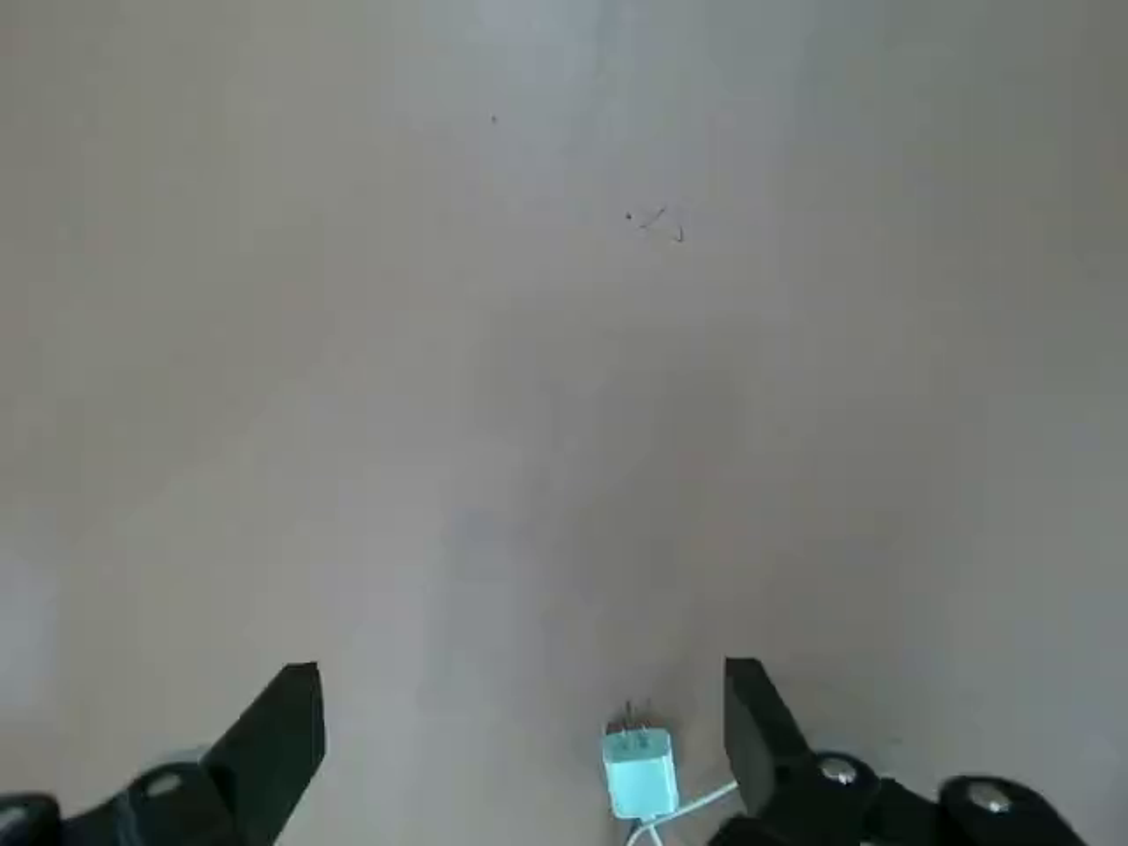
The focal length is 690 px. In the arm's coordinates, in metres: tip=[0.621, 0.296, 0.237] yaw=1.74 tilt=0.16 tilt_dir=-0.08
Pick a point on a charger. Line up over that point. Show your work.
Charger: pixel (638, 772)
Where the gripper would land: (568, 413)
Offset right in the picture ≈ 0.041 m
Offset up in the picture ≈ -0.217 m
Picture right, in the arm's axes = (cos(yaw), sin(yaw)) = (cos(1.74), sin(1.74)) = (-0.168, 0.986)
Picture up, in the arm's axes = (-sin(yaw), cos(yaw)) = (-0.986, -0.168)
Move = offset right × picture right + offset up × picture up = 0.041 × (-0.168, 0.986) + (-0.217) × (-0.986, -0.168) = (0.207, 0.077) m
New position = tip + move = (0.621, 0.296) + (0.207, 0.077) = (0.828, 0.373) m
Length of the move = √(0.207² + 0.077²) = 0.221 m
Lined up to begin with (within 0.02 m)? 0.221 ≥ 0.02, so no
